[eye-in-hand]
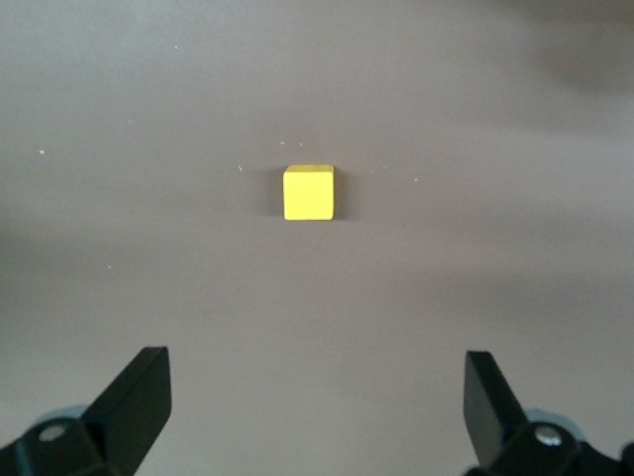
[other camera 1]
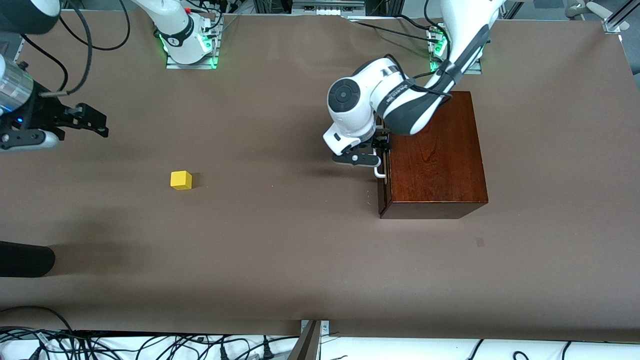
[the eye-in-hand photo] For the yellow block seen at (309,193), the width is 2 inches.
